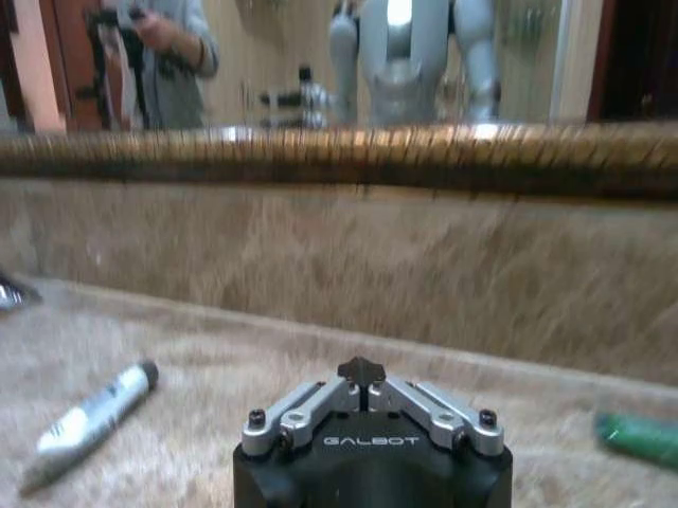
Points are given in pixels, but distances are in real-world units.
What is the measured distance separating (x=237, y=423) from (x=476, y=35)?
1.088 metres

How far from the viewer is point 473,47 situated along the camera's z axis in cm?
104.8

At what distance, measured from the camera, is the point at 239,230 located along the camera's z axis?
1.402 ft

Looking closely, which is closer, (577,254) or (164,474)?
(164,474)

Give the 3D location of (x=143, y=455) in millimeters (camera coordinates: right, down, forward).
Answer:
(-154, 114, 267)

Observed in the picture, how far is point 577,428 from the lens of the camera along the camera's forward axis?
0.930ft

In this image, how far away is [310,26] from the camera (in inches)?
109.02

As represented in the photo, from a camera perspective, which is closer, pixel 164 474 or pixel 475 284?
pixel 164 474

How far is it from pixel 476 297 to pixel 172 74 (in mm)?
1560

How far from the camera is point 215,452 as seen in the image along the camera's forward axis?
26.8 centimetres

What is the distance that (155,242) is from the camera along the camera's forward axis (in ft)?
1.560

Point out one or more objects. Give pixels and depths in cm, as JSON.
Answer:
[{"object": "white tube", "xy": [91, 424], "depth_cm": 27.0}]

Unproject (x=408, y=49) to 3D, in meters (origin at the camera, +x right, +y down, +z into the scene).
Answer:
(0.207, -0.491, 1.070)

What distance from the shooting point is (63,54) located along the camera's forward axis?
2.005 meters

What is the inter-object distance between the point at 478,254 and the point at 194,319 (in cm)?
35.1

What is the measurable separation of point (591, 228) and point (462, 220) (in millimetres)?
113

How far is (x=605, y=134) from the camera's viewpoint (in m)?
0.284
